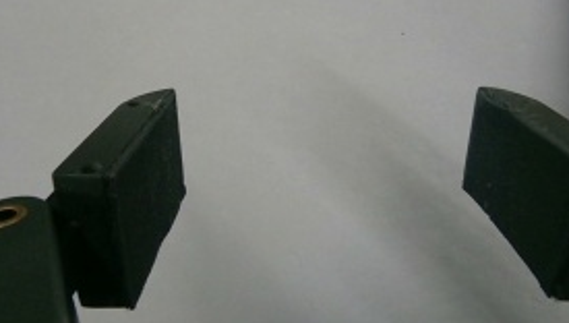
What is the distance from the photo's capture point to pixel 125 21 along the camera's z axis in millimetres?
211

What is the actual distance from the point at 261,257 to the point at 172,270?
0.03m

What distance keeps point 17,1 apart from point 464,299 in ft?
0.87

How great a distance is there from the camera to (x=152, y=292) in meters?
0.16

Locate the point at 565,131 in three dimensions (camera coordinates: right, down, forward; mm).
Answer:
(50, -5, 79)

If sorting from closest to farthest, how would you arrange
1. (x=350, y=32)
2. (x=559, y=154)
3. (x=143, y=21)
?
1. (x=559, y=154)
2. (x=350, y=32)
3. (x=143, y=21)

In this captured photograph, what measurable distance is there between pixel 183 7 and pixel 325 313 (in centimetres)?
14.4

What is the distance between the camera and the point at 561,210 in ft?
0.24

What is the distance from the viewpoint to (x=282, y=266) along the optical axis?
0.15 m

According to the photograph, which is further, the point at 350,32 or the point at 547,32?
the point at 350,32

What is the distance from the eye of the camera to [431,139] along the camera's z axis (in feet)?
0.47

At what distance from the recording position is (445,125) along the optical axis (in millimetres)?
144

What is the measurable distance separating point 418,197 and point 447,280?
0.083ft

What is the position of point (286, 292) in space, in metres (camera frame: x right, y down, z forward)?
(0.001, 0.041, 0.143)

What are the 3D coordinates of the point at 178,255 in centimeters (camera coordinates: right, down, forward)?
(-3.6, 3.2, 16.0)

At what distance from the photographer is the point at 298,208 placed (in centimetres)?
15.1

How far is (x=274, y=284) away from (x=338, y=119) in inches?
2.33

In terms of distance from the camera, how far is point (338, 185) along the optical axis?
149 millimetres

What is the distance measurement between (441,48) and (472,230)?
0.209ft

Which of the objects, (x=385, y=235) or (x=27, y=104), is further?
(x=27, y=104)

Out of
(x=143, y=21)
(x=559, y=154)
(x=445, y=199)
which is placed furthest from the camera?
(x=143, y=21)

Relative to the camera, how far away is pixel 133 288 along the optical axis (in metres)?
0.08
